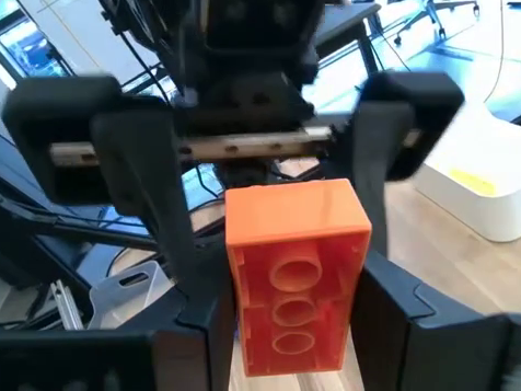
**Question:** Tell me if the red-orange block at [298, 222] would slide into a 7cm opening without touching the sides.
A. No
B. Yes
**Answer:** B.

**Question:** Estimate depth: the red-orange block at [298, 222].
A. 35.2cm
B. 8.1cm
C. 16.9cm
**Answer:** B.

